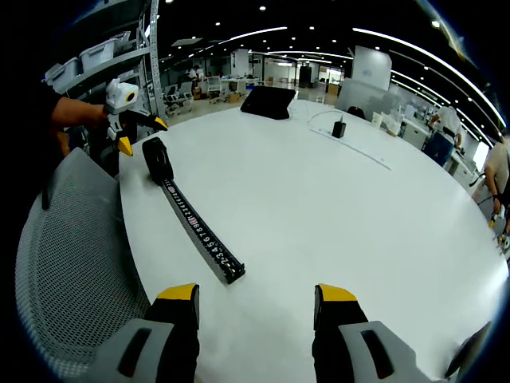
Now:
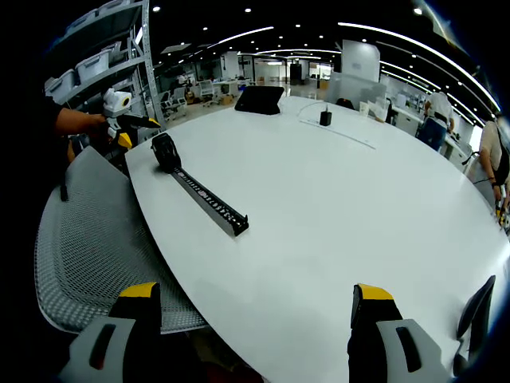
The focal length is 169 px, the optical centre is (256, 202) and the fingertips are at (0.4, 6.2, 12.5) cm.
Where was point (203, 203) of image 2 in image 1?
[193, 234]
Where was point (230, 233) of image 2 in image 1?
[222, 280]
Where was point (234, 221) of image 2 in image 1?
[228, 267]
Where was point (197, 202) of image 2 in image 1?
[186, 230]
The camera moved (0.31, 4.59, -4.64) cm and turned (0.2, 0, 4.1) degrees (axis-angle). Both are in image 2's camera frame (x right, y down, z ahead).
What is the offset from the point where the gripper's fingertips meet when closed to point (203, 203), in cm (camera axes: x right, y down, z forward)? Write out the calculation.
In image 1: (193, 234)
Lens distortion: small
Without the rotation = (193, 234) rotated by (-0.2, 0, -4.1) degrees = (195, 239)
Disparity in y = 239 - 203 = 36 px
Pixels from centre = 239 - 202 = 37 px
Depth = (focal length × move down - pixels from centre × move ahead) / disparity = (169 × 4.59 - 37 × (-4.64)) / 36 = (775.71 - (-171.68)) / 36 = 947.39 / 36 = 26.3 cm
Right of the camera ≈ -8.4 cm
Down from the camera ≈ 0.1 cm
From the fingertips = (right, down, depth) - fingertips = (-8.4, 0.1, 26.3) - (0.4, 6.2, 12.5) = (-8.8, -6.1, 13.8) cm
Between the fingers? no
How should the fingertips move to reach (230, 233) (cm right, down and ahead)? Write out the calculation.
In image 1: (222, 280)
Lens distortion: too large to triangulate
Estimated depth ≈ 21.5 cm
Right of the camera = (x - centre x) × depth / focal length = (230 - 256) × 21.5 / 169 = -3.3 cm
Down from the camera = (y - centre y) × depth / focal length = (233 - 202) × 21.5 / 169 = 3.9 cm
From the fingertips = (right, down, depth) - fingertips = (-3.3, 3.9, 21.5) - (0.4, 6.2, 12.5) = (-3.7, -2.3, 9.0) cm
Between the fingers? no
